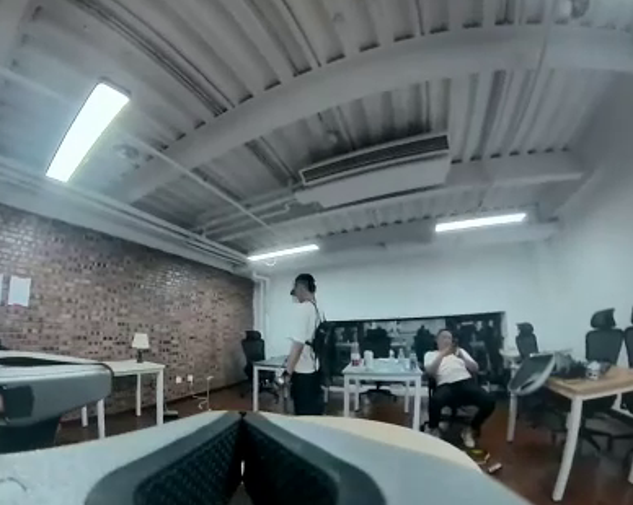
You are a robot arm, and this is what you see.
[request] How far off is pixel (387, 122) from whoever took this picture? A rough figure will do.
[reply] 233 cm
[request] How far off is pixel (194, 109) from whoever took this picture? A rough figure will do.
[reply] 181 cm
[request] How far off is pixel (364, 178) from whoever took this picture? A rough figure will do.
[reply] 255 cm
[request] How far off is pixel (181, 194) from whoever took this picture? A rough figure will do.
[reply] 285 cm
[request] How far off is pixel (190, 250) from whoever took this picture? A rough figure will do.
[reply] 364 cm
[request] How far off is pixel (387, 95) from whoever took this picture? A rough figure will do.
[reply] 201 cm
